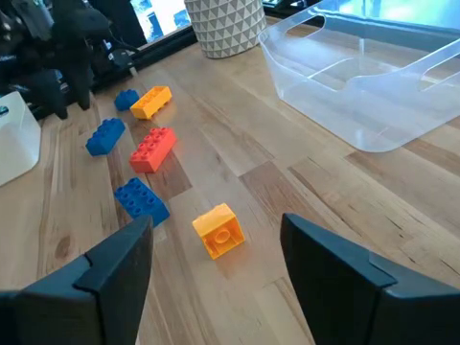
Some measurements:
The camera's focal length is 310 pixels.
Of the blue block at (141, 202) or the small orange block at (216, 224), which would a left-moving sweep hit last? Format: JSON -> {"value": "the blue block"}
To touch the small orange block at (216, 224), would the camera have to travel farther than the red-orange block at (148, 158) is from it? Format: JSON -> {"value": "no"}
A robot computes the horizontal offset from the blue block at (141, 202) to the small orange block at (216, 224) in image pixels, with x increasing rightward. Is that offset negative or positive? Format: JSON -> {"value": "positive"}
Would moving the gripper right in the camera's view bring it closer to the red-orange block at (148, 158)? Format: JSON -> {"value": "no"}
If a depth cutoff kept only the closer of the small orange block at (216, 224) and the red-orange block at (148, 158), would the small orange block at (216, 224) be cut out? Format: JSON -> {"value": "no"}
